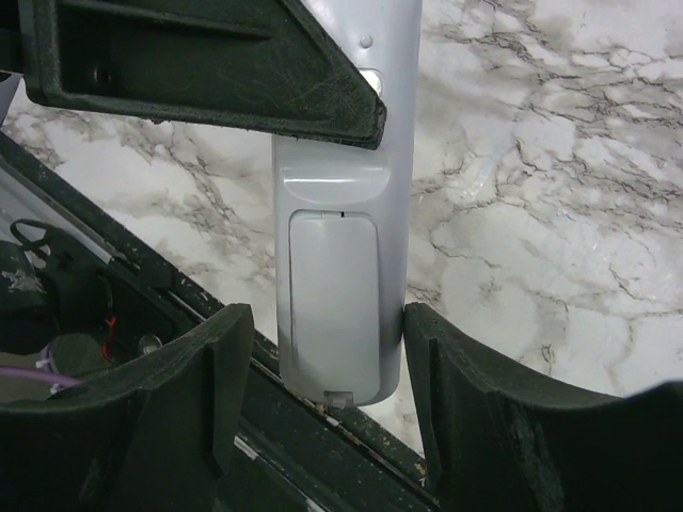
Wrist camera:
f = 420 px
Comparing pixel 458,269 with pixel 399,30, the object at greater depth is pixel 458,269.
Relative to the camera, pixel 186,203 sits at a depth of 40.6 cm.
In this photo, of pixel 511,364 and pixel 310,225, the one closer to the camera is pixel 511,364.
From the viewpoint of this photo, pixel 374,340 is 13.5 cm away.
Pixel 227,345 and pixel 458,269 sit about 24.0 cm from each other.
In this image, the depth of pixel 227,345 is roughly 11.6 cm.
The distance separating pixel 511,364 and pixel 374,340 is roughly 5.3 cm.
